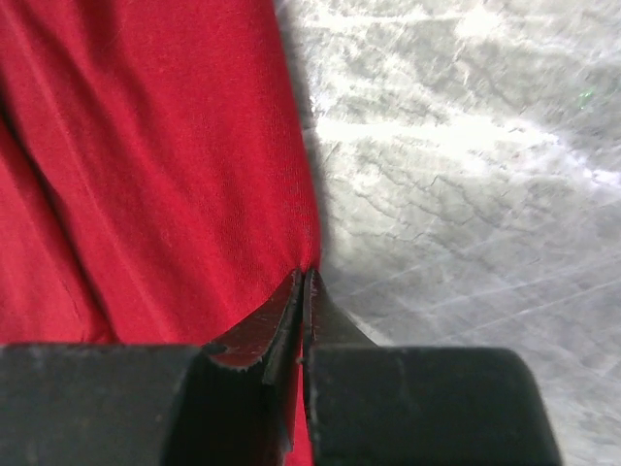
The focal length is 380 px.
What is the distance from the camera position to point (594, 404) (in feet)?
0.425

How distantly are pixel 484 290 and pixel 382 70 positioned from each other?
7.7cm

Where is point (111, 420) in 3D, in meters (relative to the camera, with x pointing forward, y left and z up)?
(0.030, 0.017, -0.015)

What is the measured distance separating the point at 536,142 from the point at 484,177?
1.6 centimetres

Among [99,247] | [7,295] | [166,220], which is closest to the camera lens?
[166,220]

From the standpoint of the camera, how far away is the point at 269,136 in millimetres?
125

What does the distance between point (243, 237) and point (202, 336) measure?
0.068 meters

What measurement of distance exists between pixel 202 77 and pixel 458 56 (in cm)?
8.1

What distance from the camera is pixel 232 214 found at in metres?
0.148

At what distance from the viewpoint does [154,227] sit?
0.167 meters

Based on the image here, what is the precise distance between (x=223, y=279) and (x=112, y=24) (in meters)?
0.103

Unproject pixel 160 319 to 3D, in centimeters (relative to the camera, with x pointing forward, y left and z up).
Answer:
(18.8, 7.8, -4.4)

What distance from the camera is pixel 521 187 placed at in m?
0.107

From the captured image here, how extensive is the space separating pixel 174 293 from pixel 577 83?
0.171 meters

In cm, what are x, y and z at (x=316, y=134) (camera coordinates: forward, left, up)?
(12.3, 0.1, 3.1)

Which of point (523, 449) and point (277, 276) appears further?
point (277, 276)

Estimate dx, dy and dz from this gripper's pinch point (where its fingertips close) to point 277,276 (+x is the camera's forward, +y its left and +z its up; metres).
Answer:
(0.004, 0.011, 0.000)

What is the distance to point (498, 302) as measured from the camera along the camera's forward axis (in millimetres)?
126

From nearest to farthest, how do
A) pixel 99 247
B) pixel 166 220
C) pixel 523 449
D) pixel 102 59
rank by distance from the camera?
1. pixel 523 449
2. pixel 102 59
3. pixel 166 220
4. pixel 99 247

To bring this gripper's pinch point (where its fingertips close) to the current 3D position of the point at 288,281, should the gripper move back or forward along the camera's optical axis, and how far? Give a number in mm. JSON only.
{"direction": "back", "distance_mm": 20}

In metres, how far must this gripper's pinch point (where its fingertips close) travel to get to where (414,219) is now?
0.050

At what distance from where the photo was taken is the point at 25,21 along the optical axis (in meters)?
0.140

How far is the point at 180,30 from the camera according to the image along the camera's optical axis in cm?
12.2

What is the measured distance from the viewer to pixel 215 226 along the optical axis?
153mm

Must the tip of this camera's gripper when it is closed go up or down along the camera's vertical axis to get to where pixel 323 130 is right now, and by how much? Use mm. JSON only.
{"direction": "up", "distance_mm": 50}

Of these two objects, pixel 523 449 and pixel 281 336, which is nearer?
pixel 523 449

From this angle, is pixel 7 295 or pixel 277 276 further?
pixel 7 295
